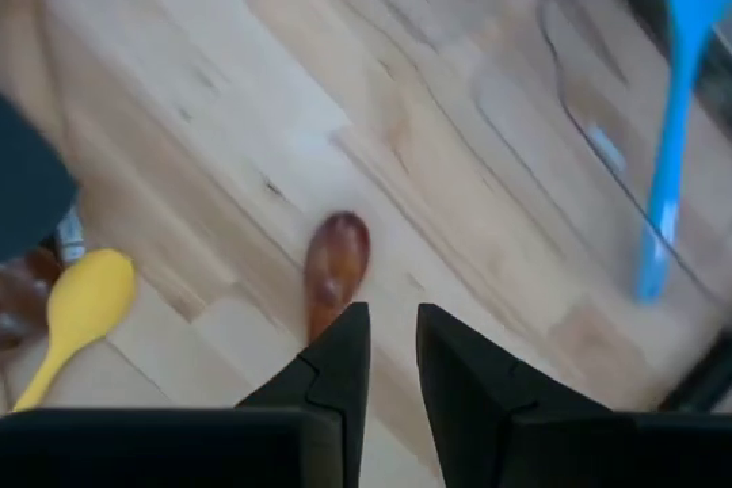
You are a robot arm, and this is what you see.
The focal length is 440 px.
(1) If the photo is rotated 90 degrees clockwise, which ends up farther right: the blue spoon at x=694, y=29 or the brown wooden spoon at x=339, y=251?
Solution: The blue spoon
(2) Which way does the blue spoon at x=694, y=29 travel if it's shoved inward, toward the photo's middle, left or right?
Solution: Left
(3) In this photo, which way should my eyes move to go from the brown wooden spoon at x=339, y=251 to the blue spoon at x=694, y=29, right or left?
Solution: Right
